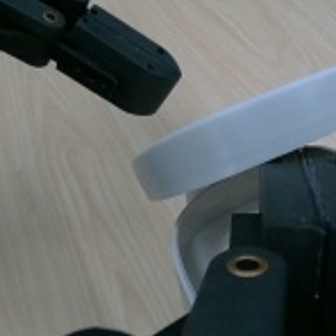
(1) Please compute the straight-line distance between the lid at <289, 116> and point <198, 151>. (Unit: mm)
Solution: roughly 18 millimeters
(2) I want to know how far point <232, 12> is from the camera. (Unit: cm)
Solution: Roughly 41.1 centimeters from the viewpoint.
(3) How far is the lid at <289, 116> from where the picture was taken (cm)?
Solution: Around 8.9 centimeters.
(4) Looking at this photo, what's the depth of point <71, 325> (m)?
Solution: Estimated at 0.250 meters.
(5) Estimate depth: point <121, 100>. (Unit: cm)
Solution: Estimated at 19.1 centimeters.
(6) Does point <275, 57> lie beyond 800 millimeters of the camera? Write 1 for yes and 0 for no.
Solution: 0
